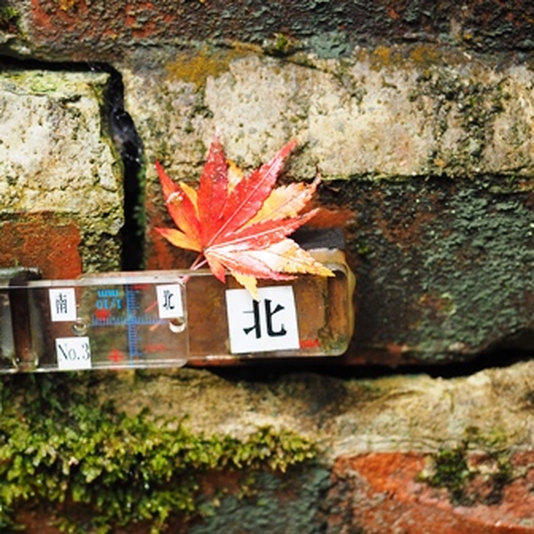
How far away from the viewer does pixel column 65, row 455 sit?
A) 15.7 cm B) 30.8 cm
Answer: B) 30.8 cm
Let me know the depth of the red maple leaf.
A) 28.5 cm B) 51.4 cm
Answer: A) 28.5 cm
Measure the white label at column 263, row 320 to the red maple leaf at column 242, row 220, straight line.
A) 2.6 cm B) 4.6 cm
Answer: A) 2.6 cm
